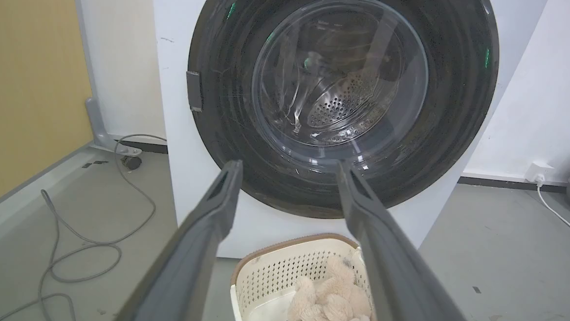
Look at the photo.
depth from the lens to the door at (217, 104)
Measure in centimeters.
40.2

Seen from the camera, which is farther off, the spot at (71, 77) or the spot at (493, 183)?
spot at (493, 183)

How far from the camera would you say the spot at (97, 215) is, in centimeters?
77.0

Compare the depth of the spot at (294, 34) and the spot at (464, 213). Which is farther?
spot at (464, 213)

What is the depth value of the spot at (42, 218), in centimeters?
72.9

